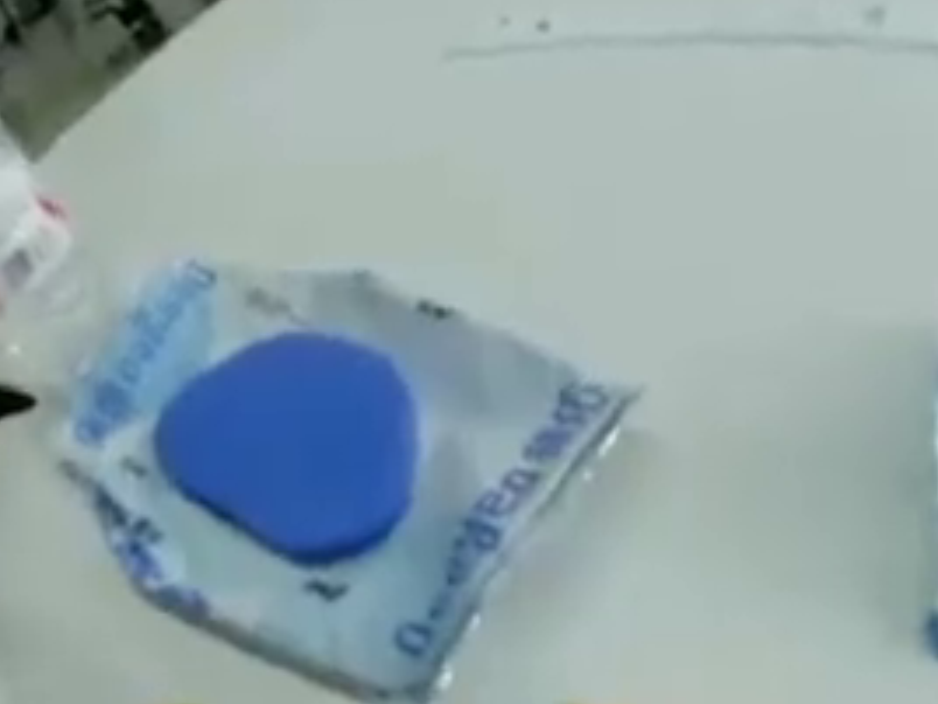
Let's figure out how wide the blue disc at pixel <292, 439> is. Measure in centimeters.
7.4
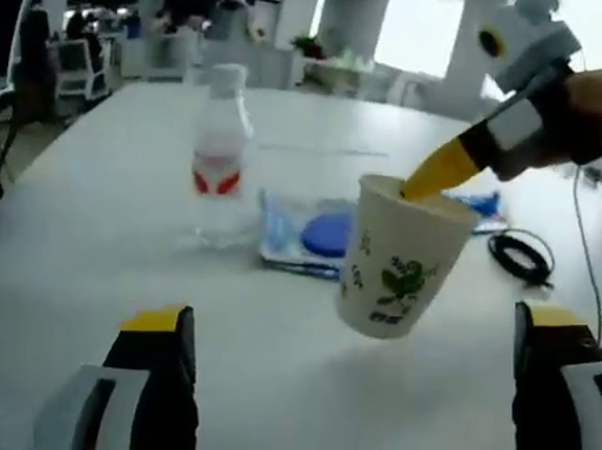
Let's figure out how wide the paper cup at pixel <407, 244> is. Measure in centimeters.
5.4
